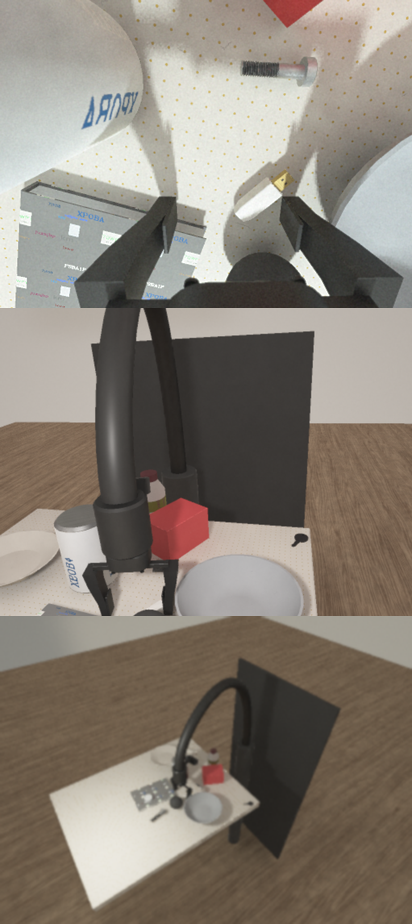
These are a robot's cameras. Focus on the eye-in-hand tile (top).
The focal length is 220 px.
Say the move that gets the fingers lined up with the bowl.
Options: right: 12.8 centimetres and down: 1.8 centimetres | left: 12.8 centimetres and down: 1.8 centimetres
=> right: 12.8 centimetres and down: 1.8 centimetres
